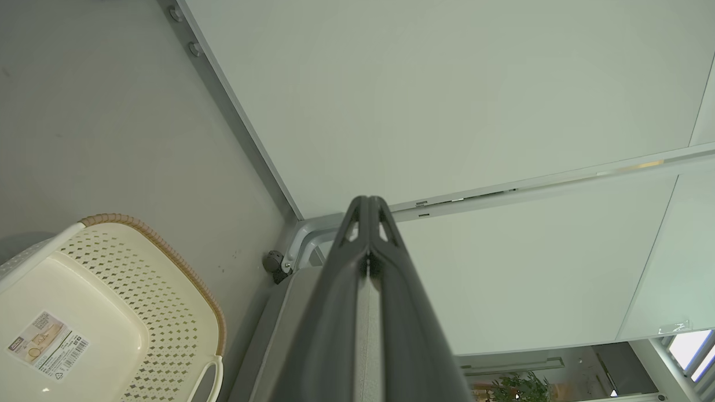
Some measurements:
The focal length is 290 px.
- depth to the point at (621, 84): 62.7 cm
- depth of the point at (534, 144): 74.4 cm
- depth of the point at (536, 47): 60.0 cm
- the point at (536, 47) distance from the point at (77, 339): 98.4 cm
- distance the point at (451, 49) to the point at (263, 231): 71.2 cm
